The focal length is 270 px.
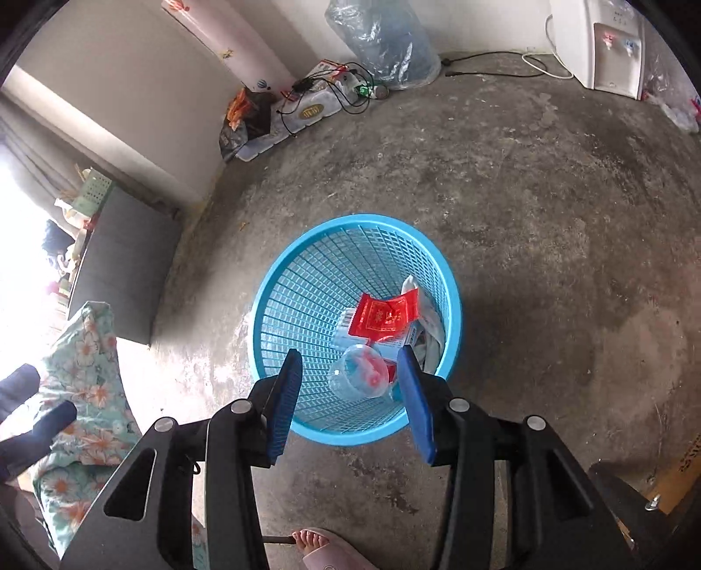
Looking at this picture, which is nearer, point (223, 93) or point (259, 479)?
point (259, 479)

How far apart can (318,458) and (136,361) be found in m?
1.033

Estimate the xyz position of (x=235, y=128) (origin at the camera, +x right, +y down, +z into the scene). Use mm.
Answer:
(-375, -537, 728)

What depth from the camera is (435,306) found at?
13.80 inches

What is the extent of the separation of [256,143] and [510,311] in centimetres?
97.0

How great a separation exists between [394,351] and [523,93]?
797 mm

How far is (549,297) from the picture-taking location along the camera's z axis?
361mm

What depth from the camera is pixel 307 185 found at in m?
0.720

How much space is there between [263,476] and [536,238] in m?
0.745

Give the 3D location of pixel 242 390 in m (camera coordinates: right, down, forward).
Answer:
(-0.253, 0.242, 0.588)

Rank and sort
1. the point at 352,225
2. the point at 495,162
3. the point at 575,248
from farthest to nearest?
the point at 495,162 → the point at 575,248 → the point at 352,225

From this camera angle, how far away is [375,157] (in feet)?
2.102

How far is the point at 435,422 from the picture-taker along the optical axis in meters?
0.064

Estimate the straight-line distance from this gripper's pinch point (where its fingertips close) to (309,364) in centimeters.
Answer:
26.0

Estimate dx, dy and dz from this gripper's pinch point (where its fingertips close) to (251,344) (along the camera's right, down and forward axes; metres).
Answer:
(-0.121, 0.032, 0.188)

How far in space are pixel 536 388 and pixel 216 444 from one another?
44.4cm

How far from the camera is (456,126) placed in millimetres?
558

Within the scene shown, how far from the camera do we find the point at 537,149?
0.438 metres

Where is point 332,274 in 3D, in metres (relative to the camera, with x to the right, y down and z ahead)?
(-0.021, -0.022, 0.387)

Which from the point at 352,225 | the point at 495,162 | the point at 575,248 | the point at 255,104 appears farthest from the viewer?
the point at 255,104

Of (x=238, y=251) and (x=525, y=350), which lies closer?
(x=525, y=350)

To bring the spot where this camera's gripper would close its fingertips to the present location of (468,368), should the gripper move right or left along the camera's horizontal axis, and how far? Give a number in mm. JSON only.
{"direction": "right", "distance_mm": 194}

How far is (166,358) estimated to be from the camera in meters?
0.799

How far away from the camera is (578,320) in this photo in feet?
1.060

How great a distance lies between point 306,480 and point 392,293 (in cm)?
40.9

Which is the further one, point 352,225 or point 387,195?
point 387,195

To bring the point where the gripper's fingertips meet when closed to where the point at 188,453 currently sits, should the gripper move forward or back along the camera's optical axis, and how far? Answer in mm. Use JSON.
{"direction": "back", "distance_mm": 70}
